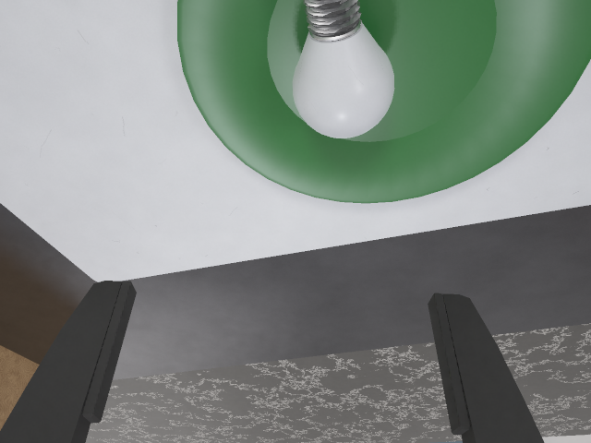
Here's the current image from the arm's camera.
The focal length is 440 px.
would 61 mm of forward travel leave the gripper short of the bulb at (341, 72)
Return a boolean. True
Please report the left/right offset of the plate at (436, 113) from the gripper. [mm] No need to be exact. That's 89 mm right.
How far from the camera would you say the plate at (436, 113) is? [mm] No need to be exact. Looks like 278 mm.
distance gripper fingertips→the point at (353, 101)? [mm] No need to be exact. roughly 126 mm
